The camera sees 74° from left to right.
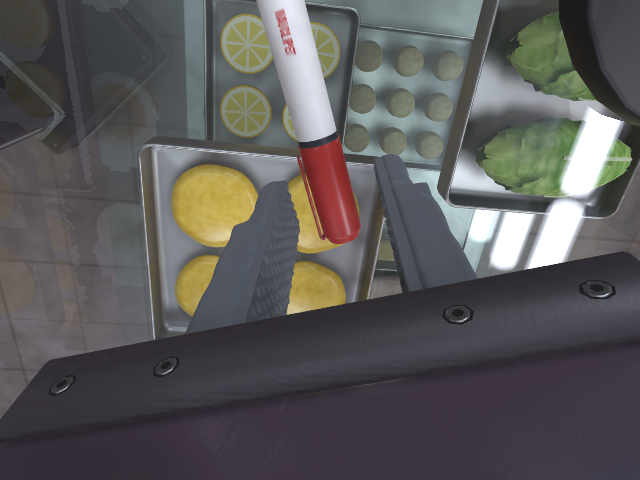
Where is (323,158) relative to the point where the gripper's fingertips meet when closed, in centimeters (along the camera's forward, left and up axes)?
(-1.1, 0.5, 1.3)

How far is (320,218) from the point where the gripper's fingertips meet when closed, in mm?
14

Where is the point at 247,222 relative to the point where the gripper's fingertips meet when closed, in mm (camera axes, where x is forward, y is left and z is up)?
(-36, 32, -14)

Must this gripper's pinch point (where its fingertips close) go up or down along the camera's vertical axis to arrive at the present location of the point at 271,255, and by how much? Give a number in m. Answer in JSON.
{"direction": "down", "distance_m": 0.025}

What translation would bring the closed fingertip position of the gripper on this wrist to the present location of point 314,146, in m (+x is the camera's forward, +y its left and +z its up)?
(-0.013, 0.009, 0.018)

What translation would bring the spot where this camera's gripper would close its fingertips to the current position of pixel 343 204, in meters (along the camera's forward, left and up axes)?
(-0.001, -0.004, -0.005)

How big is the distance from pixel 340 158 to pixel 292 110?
2.7 cm

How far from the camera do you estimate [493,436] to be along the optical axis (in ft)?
0.16

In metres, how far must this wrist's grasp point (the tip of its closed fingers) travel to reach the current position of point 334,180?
0.008

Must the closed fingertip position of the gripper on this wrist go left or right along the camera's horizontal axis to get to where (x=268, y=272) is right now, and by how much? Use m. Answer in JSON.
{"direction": "left", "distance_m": 0.022}

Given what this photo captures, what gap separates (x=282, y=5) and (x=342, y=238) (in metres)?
0.09

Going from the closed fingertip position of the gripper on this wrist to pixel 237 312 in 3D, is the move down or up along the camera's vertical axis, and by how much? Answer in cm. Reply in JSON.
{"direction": "down", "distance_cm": 3.8}

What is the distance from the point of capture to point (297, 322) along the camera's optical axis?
0.08 metres

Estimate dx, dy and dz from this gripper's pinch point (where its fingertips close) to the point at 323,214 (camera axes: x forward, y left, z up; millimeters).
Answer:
(3, 5, -9)

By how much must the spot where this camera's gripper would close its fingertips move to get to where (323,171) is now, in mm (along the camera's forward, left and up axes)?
(-9, 5, 8)

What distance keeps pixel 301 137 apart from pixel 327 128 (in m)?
0.01

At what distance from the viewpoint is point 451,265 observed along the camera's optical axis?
0.10 m

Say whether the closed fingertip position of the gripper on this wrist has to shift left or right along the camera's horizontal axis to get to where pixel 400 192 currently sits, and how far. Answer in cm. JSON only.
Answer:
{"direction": "right", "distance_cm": 1.9}

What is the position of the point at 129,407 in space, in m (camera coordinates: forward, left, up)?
(0.068, 0.031, -0.027)

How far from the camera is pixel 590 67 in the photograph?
0.17m
